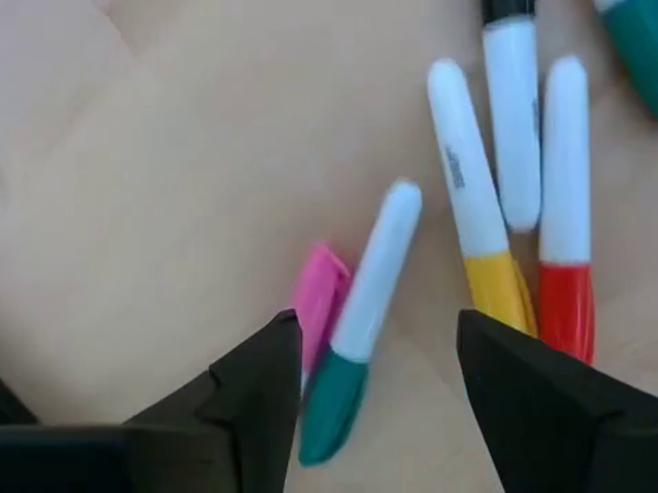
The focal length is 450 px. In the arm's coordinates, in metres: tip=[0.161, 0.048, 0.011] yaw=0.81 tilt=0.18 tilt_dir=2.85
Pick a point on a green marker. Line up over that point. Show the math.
Green marker: at (653, 45)
Spot straight below the gripper: (375, 304)
Gap right in the picture ≈ 0.067 m
Gap up in the picture ≈ 0.068 m
Picture right, in the arm's axes = (cos(yaw), sin(yaw)) = (cos(0.81), sin(0.81)) = (0.689, 0.724)
Picture up, in the arm's axes = (-sin(yaw), cos(yaw)) = (-0.724, 0.689)
Move = gap right · picture right + gap up · picture up = 0.067 · (0.689, 0.724) + 0.068 · (-0.724, 0.689) = (-0.003, 0.095) m
Target = tip + move = (0.161, 0.048) + (-0.003, 0.095) = (0.158, 0.143) m
Length of the move = √((-0.003)² + 0.095²) = 0.095 m
Lined up already (within 0.02 m)? 0.095 ≥ 0.02, so no
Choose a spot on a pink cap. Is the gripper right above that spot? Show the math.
Pink cap: at (323, 280)
Spot straight below the gripper: (375, 304)
Gap right in the picture ≈ -0.015 m
Gap up in the picture ≈ 0.005 m
Picture right, in the arm's axes = (cos(yaw), sin(yaw)) = (cos(0.81), sin(0.81)) = (0.689, 0.724)
Picture up, in the arm's axes = (-sin(yaw), cos(yaw)) = (-0.724, 0.689)
Move = gap right · picture right + gap up · picture up = -0.015 · (0.689, 0.724) + 0.005 · (-0.724, 0.689) = (-0.014, -0.007) m
Target = tip + move = (0.161, 0.048) + (-0.014, -0.007) = (0.147, 0.041) m
Length of the move = √((-0.014)² + (-0.007)²) = 0.016 m
Lined up (within 0.02 m)? 0.016 < 0.02, so yes
